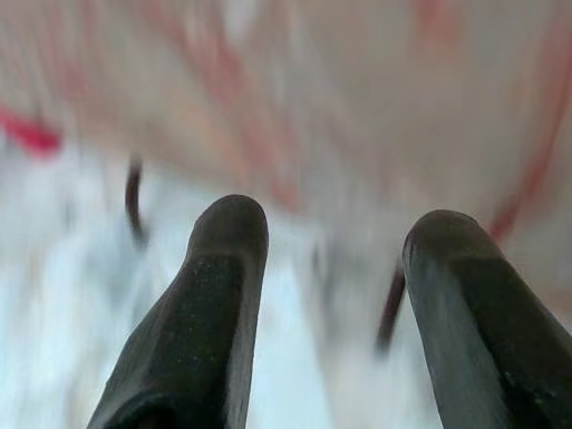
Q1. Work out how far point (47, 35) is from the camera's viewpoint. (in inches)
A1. 17.6 inches

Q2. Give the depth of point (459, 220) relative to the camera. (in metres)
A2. 0.096 metres

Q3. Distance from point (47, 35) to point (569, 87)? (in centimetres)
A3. 45.0 centimetres

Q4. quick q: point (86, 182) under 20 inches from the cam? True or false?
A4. false

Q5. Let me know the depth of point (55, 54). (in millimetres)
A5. 473 millimetres

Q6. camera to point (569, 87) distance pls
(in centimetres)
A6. 22.7 centimetres

